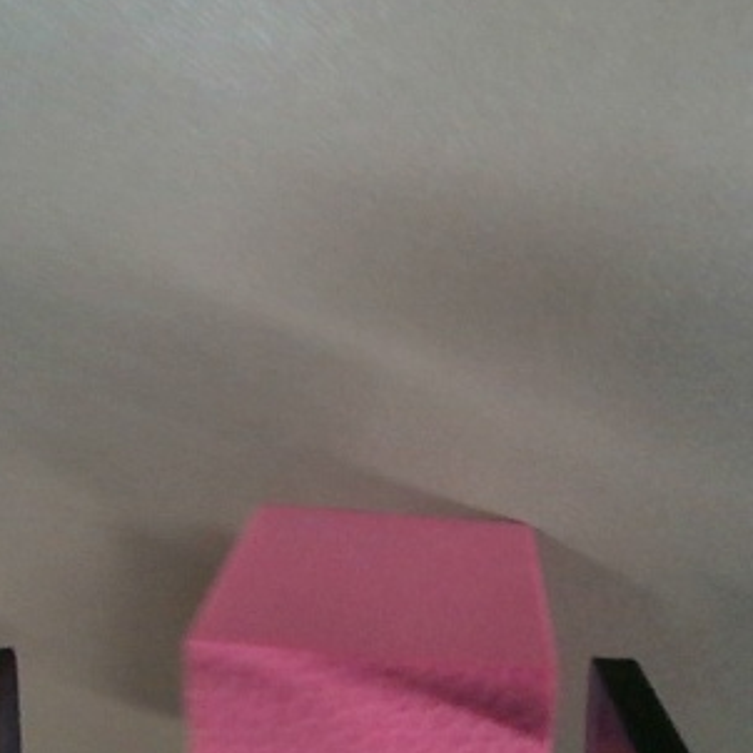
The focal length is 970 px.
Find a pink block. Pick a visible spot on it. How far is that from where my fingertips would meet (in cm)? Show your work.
Where the fingertips would meet: pixel (303, 705), depth ≈ 16.4 cm
Pink block: pixel (370, 654), depth ≈ 15.0 cm
Ahead = object depth − fingertip depth = 15.0 − 16.4 = -1.4 cm
Right of the fingertips ≈ 1.1 cm
Down from the fingertips ≈ -1.3 cm
Straight-line distance = √(ahead² + right² + down²) = √((-1.4)² + 1.1² + (-1.3)²) = 2.2 cm
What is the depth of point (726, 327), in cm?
19.4
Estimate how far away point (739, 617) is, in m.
0.208
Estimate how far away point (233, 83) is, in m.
0.191
